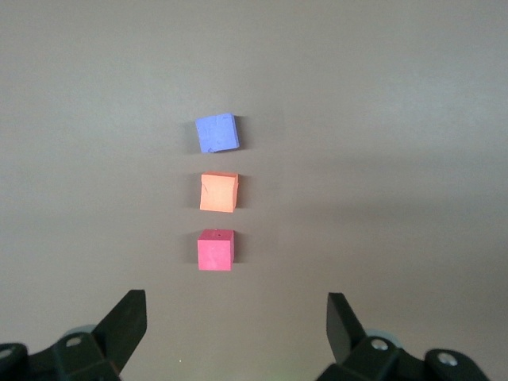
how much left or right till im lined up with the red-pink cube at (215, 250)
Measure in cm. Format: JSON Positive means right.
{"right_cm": -6.5}
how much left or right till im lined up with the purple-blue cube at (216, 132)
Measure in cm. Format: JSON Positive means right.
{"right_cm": -5.8}
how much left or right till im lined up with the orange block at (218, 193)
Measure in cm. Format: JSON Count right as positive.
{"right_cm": -5.7}
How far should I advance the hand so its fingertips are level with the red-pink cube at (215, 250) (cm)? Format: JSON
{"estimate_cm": 39.0}
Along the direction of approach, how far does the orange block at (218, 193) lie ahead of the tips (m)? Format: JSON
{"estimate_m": 0.382}
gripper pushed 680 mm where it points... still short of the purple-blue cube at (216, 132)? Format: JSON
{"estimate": false}
